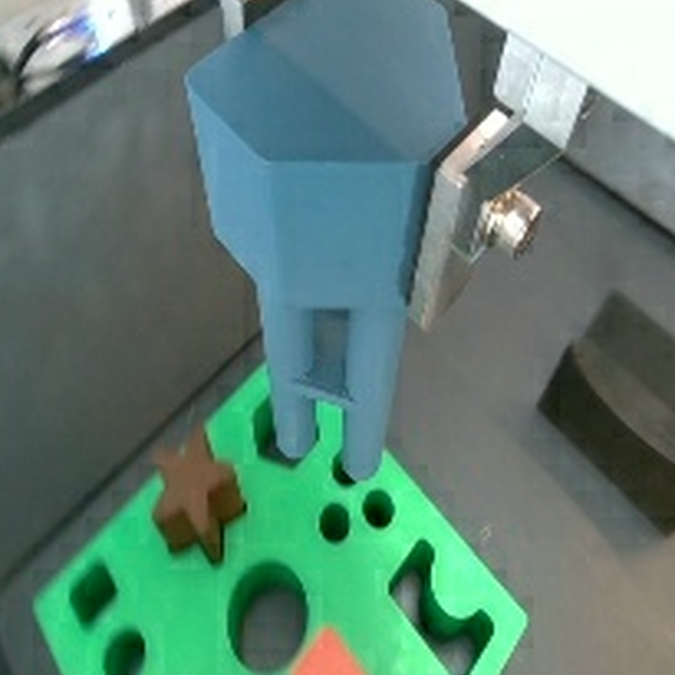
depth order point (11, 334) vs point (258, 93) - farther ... point (11, 334)
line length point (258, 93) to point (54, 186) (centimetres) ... 32.5
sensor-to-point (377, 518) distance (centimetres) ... 40.7
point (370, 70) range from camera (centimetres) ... 13.2
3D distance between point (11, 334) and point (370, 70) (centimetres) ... 35.5
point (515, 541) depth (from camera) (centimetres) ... 40.9
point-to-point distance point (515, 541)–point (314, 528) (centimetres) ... 16.2
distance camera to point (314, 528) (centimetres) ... 36.0
